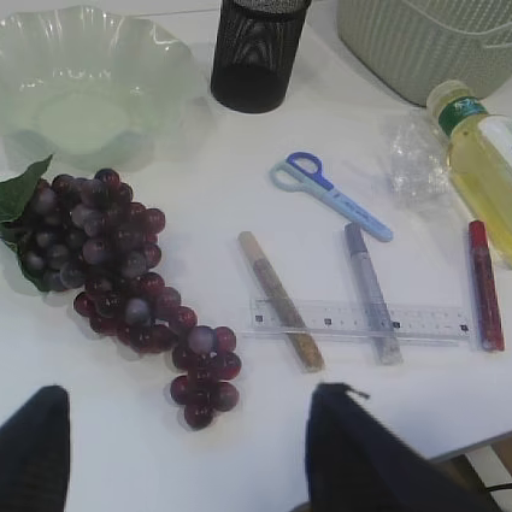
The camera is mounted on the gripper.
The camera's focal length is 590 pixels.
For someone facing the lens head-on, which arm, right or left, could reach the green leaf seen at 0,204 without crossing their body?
Right
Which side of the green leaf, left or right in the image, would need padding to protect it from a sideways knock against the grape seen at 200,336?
Right
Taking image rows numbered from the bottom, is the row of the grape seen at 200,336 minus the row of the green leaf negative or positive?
Negative
